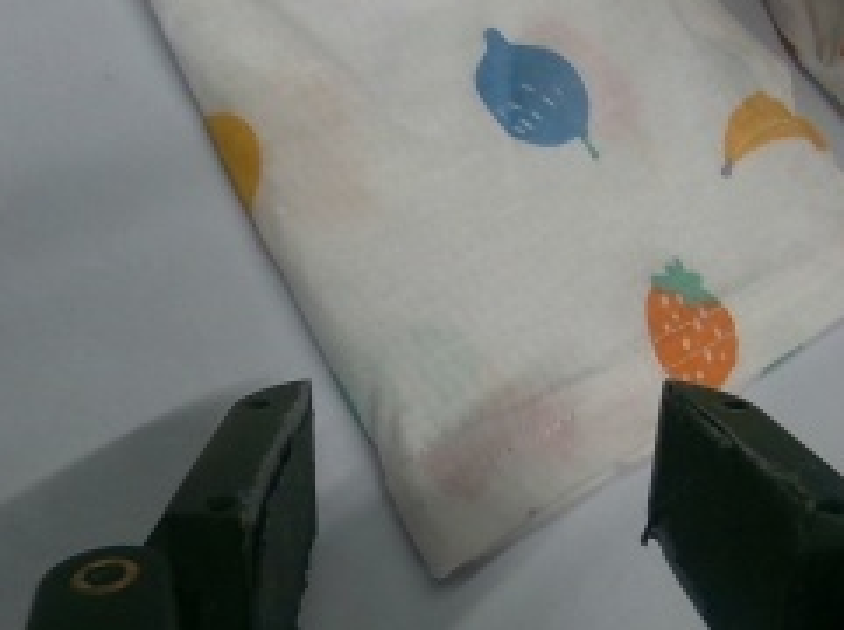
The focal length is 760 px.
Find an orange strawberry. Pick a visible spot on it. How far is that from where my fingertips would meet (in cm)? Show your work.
Where the fingertips would meet: at (485, 442), depth ≈ 11.4 cm
Orange strawberry: at (691, 323), depth ≈ 15.6 cm
Ahead = object depth - fingertip depth = 15.6 - 11.4 = 4.2 cm
Right of the fingertips ≈ 4.6 cm
Down from the fingertips ≈ -2.2 cm
Straight-line distance = √(ahead² + right² + down²) = √(4.2² + 4.6² + (-2.2)²) = 6.6 cm
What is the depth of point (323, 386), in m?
0.12
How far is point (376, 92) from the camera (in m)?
0.14
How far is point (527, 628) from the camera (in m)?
0.12
